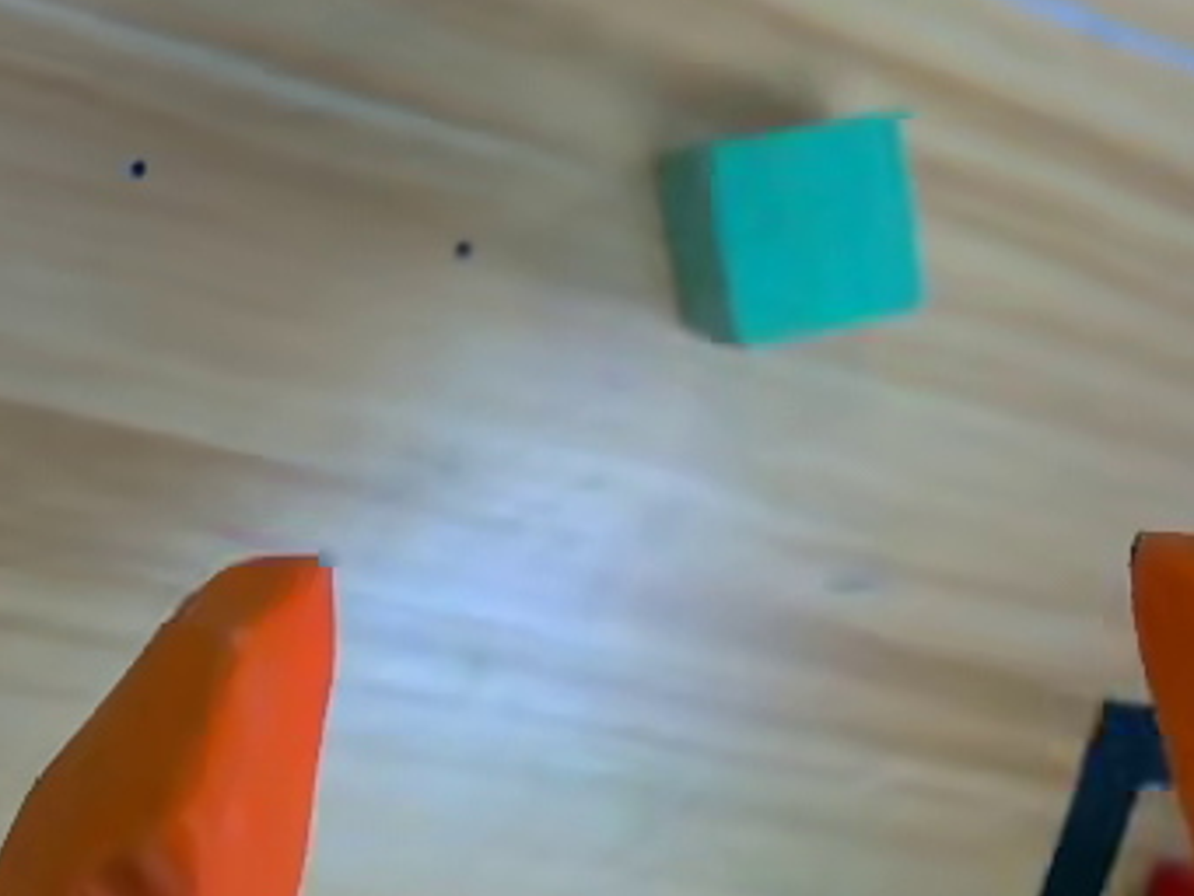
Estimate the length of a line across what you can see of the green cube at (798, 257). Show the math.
Real span: about 3.9 cm
Edges: (776, 135), (812, 334)
Span in pixels = sqrt((812 - 776)^2 + (334 - 135)^2) = 202 px
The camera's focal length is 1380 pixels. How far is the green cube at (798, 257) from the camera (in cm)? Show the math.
Distance from the camera = focal length * real span / span in pixels = 1380 * 3.9 / 202 = 26.6 cm
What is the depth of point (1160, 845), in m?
0.372
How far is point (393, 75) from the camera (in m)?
0.284
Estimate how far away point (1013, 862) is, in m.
0.362
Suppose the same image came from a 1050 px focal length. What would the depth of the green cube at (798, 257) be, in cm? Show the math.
Distance from the camera = focal length * real span / span in pixels = 1050 * 3.9 / 202 = 20.3 cm
